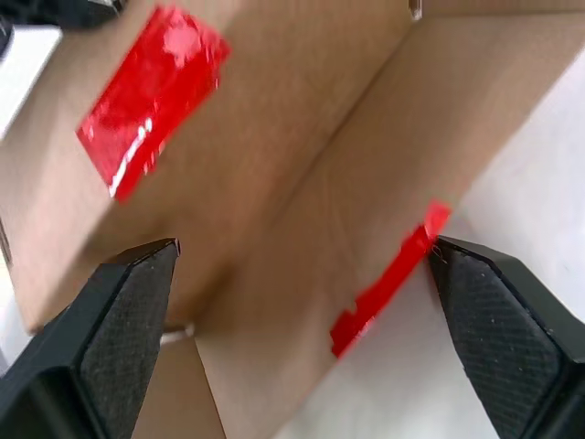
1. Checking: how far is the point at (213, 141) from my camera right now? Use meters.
About 0.088 m
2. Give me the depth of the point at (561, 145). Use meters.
About 0.094 m
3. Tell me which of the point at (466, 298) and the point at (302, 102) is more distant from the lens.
The point at (302, 102)
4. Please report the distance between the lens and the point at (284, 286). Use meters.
About 0.113 m
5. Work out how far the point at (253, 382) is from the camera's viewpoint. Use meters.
About 0.110 m
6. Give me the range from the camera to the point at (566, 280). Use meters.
About 0.089 m
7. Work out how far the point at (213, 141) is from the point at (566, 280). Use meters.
About 0.094 m
